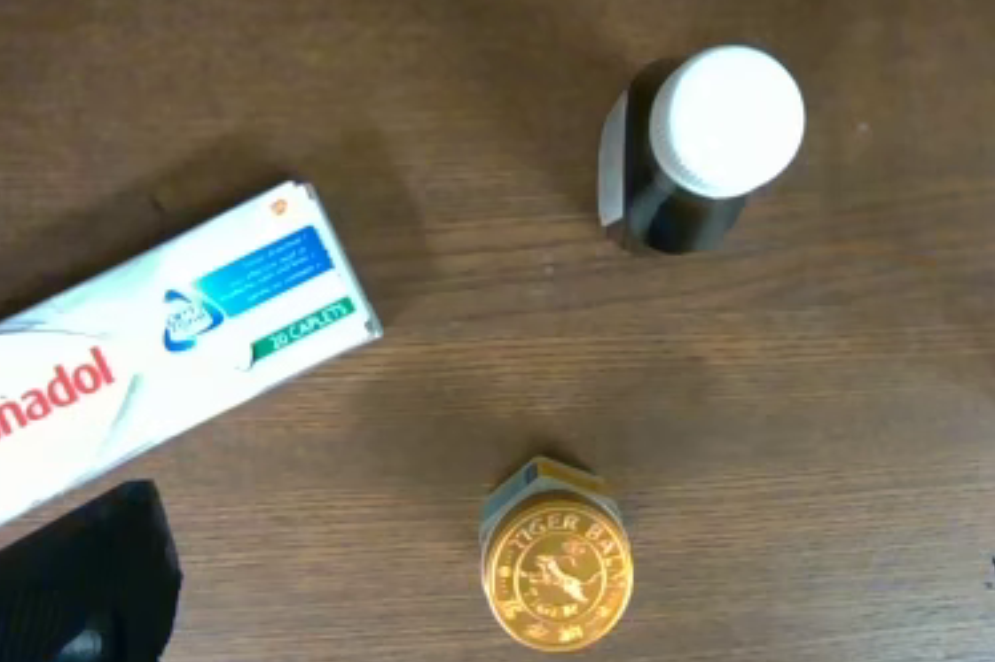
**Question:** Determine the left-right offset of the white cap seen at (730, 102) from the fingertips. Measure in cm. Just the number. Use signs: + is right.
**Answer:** +3

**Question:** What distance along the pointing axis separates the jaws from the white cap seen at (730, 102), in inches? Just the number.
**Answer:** 4

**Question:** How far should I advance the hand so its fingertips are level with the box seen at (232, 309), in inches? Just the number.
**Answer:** 5

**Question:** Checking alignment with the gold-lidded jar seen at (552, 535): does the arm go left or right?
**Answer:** left

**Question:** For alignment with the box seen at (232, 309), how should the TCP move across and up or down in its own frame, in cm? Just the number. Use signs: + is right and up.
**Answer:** [-10, -6]

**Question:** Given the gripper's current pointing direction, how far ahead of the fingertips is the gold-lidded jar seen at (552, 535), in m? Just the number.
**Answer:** 0.10

